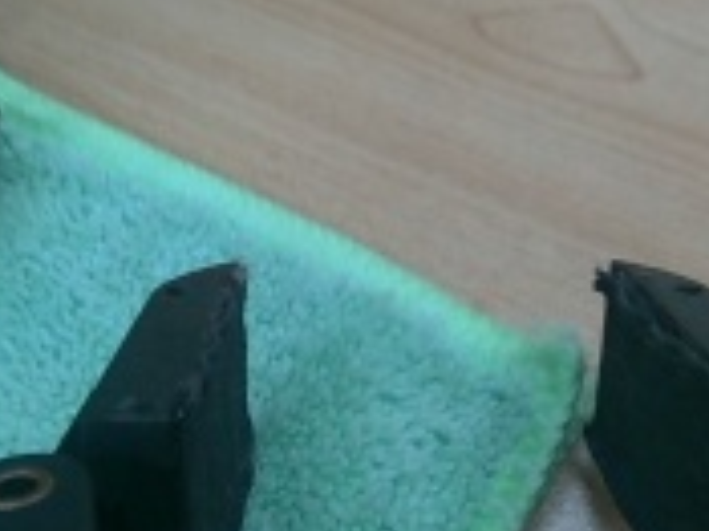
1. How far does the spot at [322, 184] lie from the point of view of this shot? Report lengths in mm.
Approx. 144 mm.
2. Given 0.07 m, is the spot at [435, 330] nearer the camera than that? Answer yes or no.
No.
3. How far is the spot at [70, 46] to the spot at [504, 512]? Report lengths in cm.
Approx. 12.7 cm.
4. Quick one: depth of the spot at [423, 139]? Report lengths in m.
Approx. 0.146 m.
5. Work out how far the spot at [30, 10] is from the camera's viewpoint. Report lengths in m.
Approx. 0.181 m.
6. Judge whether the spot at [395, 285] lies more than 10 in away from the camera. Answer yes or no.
No.
